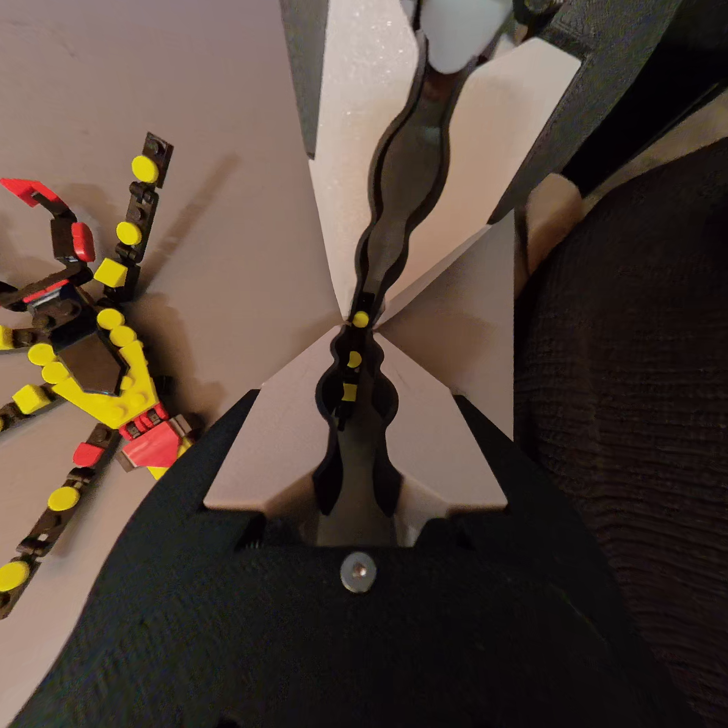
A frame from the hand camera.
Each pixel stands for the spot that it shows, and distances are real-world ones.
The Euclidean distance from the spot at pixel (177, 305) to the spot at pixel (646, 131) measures 400 mm.
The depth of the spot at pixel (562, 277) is 168 mm.
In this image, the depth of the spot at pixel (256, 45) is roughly 168 mm.
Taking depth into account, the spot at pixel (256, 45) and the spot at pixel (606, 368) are 253 mm apart.
